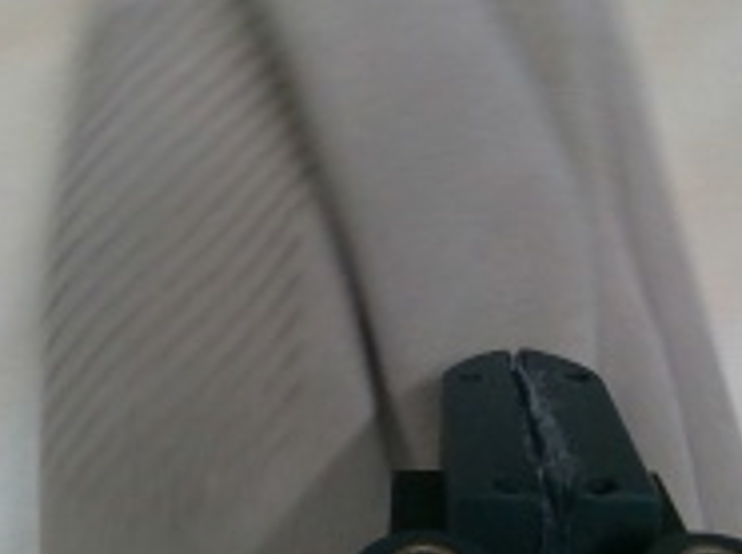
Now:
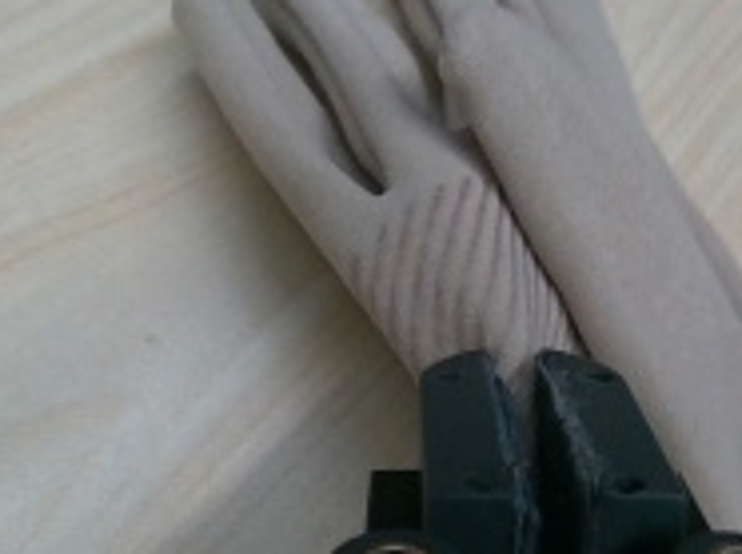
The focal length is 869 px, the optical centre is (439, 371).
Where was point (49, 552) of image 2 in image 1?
out of view
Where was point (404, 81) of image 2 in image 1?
out of view
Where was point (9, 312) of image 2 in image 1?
out of view
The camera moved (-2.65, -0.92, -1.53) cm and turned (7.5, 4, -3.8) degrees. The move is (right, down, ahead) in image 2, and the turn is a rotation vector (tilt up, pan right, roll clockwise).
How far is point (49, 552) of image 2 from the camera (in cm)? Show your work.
Match in image 1: out of view, so can't triangulate
Depth by eye ≈ 11.9 cm
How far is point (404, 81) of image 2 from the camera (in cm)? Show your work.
Match in image 1: out of view, so can't triangulate
Depth by eye ≈ 15.0 cm
